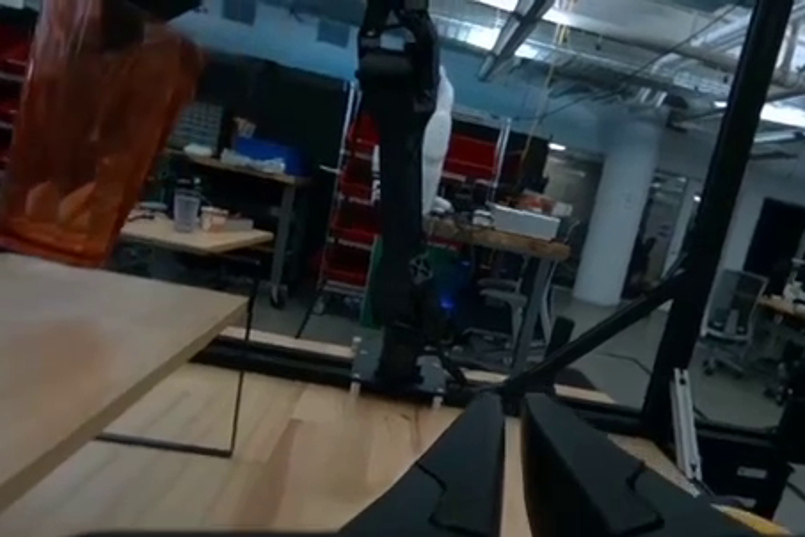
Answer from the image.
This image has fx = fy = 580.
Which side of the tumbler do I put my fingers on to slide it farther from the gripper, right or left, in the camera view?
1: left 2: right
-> 2
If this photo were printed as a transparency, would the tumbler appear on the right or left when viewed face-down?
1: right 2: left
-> 1
